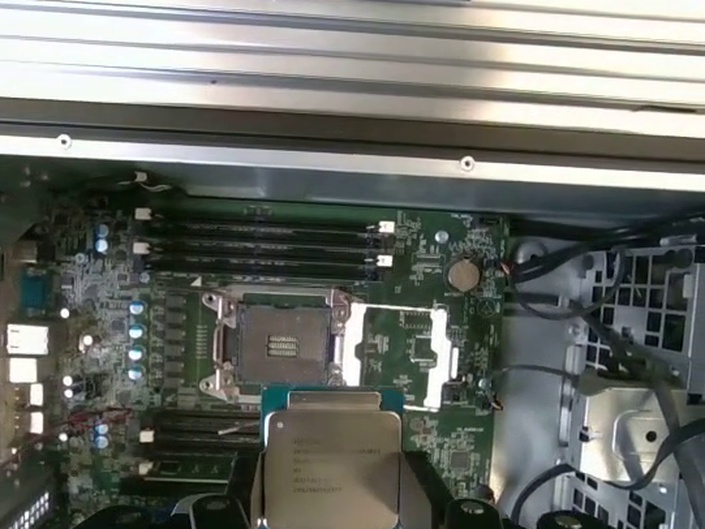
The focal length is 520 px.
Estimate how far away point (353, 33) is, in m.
0.340
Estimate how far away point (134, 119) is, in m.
0.172
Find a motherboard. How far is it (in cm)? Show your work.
Location: (196, 302)
Endpoints: (61, 349), (500, 325)
Size in pixels = √((500 - 61)² + (349 - 325)²) = 440 px
True size ≈ 28.3 cm
Depth = focal length × true size / size in pixels = 520 × 28.3 / 440 = 33.4 cm
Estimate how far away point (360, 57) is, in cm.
34.2
